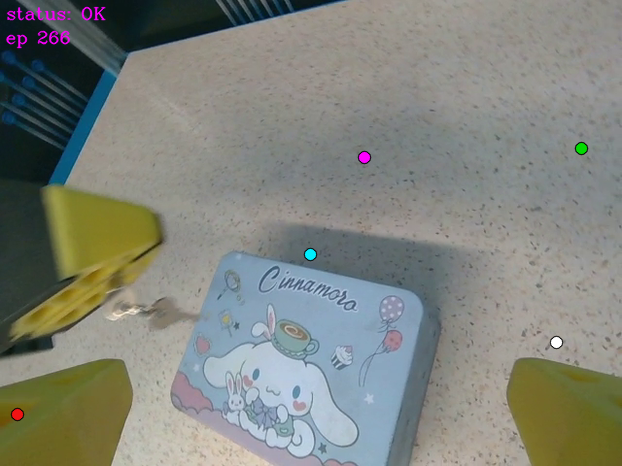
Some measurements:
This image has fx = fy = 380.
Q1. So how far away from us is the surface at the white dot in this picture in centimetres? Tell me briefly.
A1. 25.7 cm from the camera.

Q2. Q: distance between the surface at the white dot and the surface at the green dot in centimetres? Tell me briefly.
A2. Roughly 15.2 cm.

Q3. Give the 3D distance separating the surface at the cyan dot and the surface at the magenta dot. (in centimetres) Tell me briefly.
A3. That's roughly 11.4 cm.

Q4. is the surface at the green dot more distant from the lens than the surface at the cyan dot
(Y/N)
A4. N

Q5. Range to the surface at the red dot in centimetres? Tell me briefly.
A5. Close to 7.1 cm.

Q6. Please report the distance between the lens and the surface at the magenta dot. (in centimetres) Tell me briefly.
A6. Depth: 38.7 cm.

